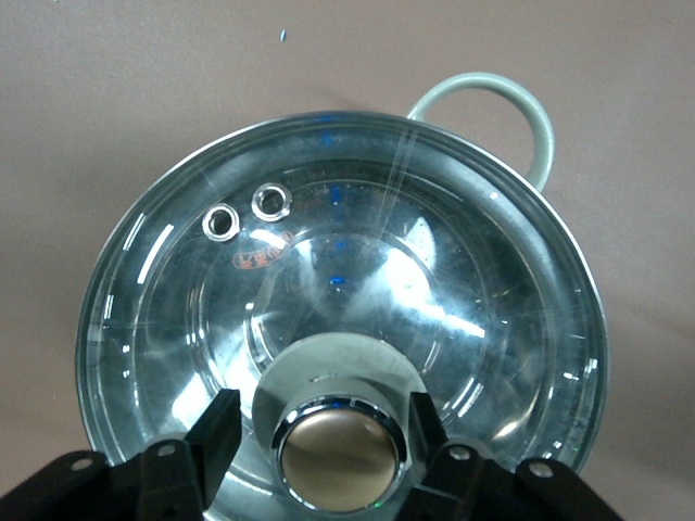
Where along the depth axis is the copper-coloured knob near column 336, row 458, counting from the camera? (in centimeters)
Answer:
13.4 cm
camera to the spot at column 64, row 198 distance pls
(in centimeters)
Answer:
30.7 cm
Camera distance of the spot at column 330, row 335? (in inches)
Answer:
6.2 in
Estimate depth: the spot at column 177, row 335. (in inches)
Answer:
8.6 in
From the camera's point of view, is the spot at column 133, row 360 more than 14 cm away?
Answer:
yes
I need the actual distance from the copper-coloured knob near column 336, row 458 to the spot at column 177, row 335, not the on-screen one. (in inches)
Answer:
4.8 in
